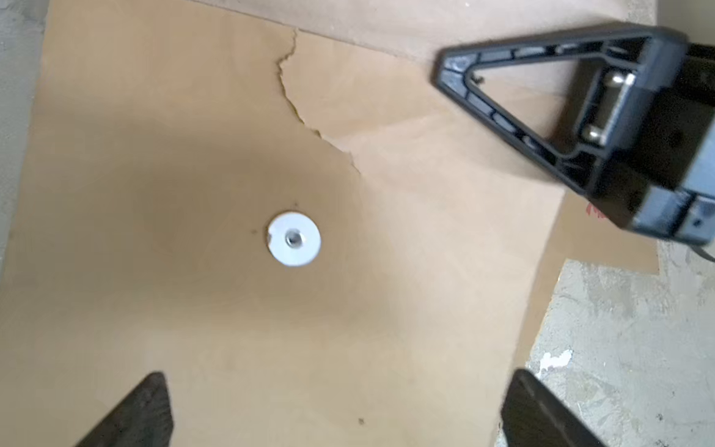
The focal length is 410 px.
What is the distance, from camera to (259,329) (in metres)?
0.19

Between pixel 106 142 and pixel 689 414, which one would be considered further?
pixel 689 414

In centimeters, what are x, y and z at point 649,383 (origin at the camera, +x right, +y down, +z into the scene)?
(27.4, 13.7, 42.0)

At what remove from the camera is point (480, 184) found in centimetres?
18.8

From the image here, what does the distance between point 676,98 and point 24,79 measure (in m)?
0.31

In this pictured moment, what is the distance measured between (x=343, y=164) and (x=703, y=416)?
1.597 ft

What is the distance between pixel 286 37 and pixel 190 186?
0.07m

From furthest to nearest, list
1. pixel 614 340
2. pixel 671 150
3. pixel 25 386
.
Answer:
pixel 614 340
pixel 25 386
pixel 671 150

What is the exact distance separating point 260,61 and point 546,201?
0.14 metres

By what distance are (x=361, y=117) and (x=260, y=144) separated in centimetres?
4.4

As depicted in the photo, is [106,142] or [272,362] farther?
[272,362]

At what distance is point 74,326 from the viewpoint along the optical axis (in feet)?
0.57

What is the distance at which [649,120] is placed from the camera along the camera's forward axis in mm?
158

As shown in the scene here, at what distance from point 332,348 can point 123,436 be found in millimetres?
119

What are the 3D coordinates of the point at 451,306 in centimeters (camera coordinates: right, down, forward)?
(4.3, 3.5, 19.9)

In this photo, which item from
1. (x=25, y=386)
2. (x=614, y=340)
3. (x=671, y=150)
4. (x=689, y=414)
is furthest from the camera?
(x=689, y=414)

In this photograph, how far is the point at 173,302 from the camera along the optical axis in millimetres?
177

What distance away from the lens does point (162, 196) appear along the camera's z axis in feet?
0.55

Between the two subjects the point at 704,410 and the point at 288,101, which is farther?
the point at 704,410

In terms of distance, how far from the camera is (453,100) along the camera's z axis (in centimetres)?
17.4

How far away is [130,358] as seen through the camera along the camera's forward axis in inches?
7.05

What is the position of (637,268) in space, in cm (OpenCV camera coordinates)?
(27.9, 3.9, 43.0)

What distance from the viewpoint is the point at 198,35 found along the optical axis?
157 millimetres
